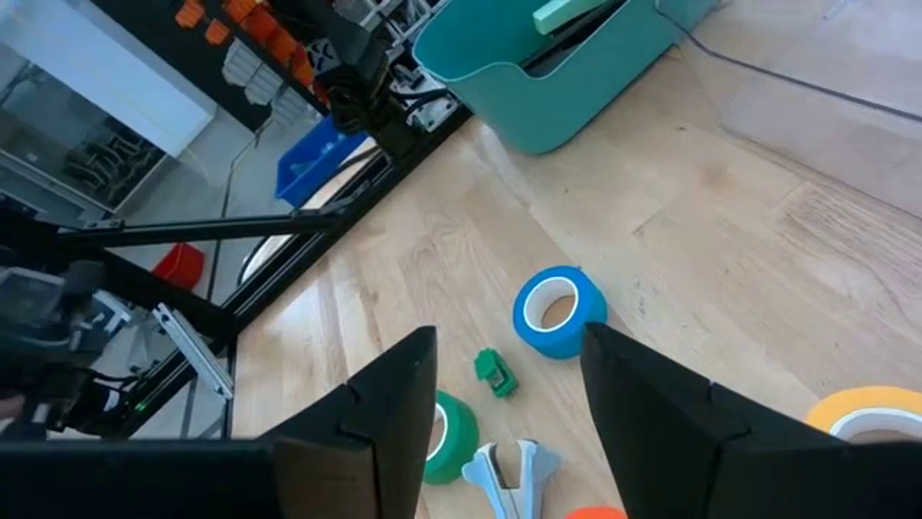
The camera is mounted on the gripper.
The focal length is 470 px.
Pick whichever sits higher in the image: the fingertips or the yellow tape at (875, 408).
In the image, the fingertips appear higher than the yellow tape at (875, 408).
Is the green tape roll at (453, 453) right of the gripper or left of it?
I'd say left.
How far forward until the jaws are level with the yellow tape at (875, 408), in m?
The yellow tape at (875, 408) is 0.065 m ahead.
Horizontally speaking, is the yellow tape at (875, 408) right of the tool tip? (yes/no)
yes
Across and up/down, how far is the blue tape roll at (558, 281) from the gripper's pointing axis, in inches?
Move the gripper 2.2 in right and 3.0 in down.
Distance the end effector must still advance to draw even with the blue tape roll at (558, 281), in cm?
Estimated 21.5 cm.
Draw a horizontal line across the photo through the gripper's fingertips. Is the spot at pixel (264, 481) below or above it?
In the photo, the spot at pixel (264, 481) is below the gripper's fingertips.
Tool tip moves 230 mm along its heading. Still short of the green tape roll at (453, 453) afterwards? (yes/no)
no
